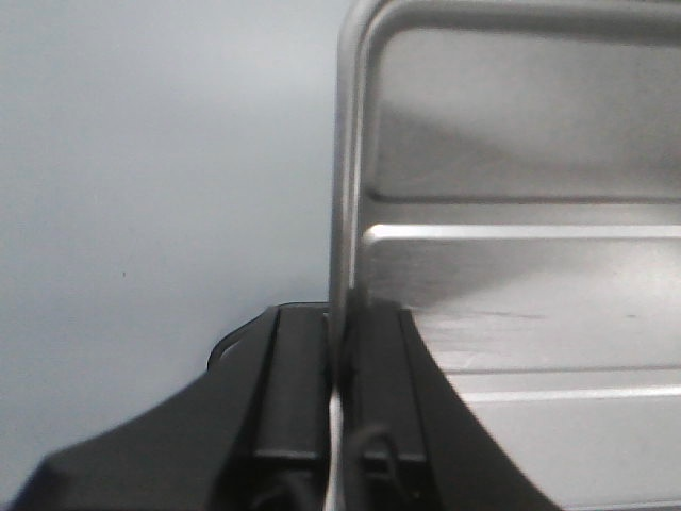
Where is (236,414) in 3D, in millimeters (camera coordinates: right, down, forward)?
(-13, 26, 76)

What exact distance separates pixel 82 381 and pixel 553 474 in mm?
928

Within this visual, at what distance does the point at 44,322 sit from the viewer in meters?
0.916

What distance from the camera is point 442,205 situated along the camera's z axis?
0.423 feet

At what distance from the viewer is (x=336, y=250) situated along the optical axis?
0.123 meters

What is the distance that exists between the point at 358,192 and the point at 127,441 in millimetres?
75

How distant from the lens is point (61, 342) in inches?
35.95

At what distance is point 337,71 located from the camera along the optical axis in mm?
114

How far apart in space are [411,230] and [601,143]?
0.164ft

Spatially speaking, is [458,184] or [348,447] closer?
[348,447]

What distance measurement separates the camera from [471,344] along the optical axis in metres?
0.141

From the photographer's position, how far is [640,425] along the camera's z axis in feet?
0.504

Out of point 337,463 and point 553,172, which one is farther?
point 553,172

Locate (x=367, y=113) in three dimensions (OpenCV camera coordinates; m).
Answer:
(0.009, -0.028, 0.122)

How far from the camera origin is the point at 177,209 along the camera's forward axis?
0.922 metres

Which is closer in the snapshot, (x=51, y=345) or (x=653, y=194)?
(x=653, y=194)

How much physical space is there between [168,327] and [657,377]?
0.880 m
